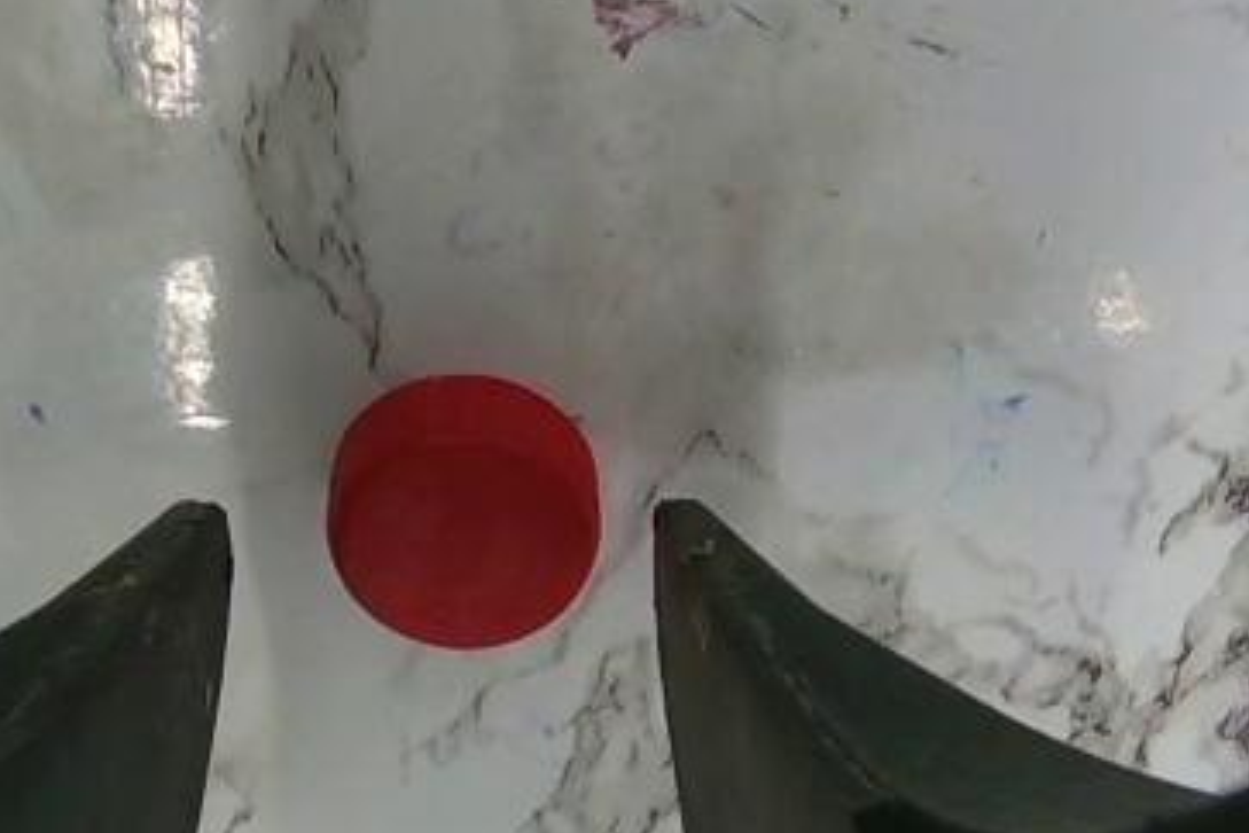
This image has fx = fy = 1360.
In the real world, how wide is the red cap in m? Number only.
0.030
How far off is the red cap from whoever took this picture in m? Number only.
0.147
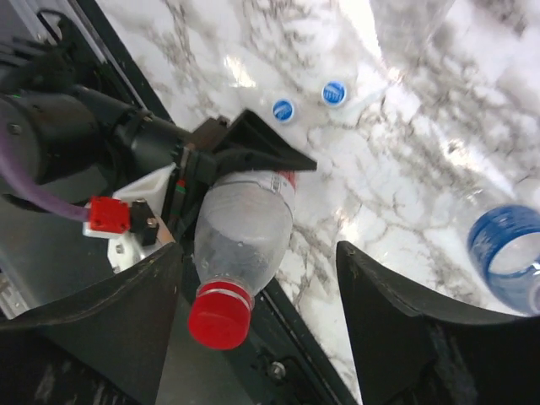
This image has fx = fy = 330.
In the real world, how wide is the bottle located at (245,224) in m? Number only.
0.056
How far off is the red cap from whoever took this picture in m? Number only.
0.164
